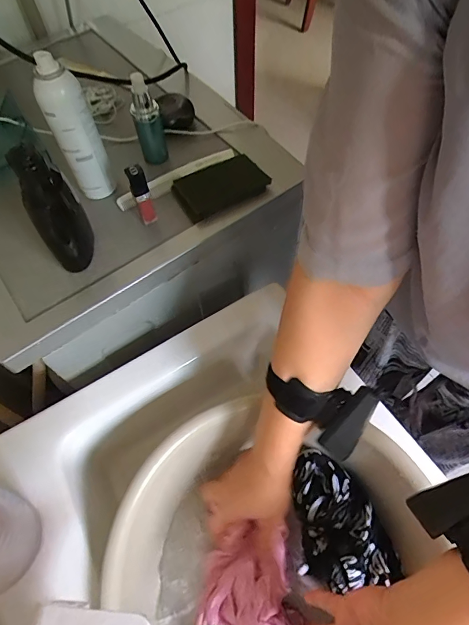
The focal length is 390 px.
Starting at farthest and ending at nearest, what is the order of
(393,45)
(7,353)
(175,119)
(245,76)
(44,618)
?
(245,76), (175,119), (7,353), (44,618), (393,45)

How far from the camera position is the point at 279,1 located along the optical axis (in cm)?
205.3

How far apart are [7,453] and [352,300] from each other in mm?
399

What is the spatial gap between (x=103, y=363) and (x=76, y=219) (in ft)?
0.617

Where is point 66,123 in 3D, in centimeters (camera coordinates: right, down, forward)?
(-18.3, -20.5, 42.8)

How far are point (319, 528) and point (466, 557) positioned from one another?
0.181 m

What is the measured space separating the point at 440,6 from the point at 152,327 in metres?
0.445

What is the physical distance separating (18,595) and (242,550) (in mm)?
224

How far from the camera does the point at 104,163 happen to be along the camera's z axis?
1.589ft

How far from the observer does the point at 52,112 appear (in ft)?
1.366

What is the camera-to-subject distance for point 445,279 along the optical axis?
0.254 m

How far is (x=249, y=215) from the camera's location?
1.640 feet

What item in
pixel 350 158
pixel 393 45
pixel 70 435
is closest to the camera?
pixel 393 45

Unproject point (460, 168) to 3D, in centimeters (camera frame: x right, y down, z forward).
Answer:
(11.2, -7.2, 19.6)

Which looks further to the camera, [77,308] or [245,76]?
[245,76]

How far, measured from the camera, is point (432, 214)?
225mm

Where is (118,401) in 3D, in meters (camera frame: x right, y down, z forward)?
(-0.138, 0.105, 0.466)

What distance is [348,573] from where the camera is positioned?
1.264 ft

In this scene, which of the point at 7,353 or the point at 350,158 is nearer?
the point at 350,158

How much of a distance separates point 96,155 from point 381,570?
545mm

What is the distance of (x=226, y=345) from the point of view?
508 mm

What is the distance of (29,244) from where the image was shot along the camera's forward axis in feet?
1.569

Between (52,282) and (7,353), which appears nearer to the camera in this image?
(7,353)
